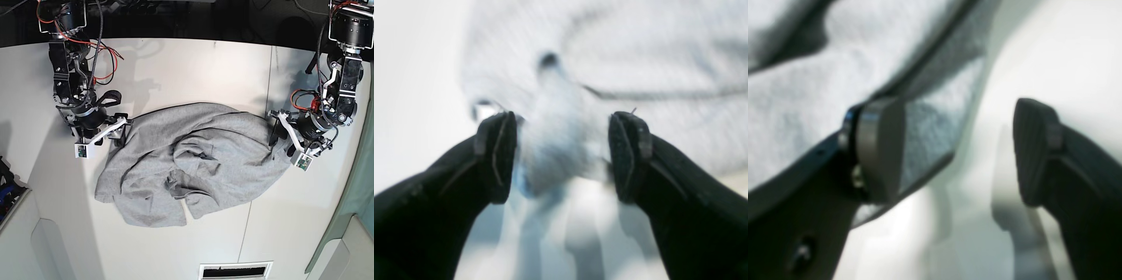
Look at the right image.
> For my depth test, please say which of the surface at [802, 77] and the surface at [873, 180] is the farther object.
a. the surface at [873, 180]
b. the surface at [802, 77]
b
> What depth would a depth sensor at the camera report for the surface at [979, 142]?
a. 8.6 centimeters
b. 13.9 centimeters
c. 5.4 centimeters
b
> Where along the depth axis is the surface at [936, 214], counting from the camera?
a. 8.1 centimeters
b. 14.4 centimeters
b
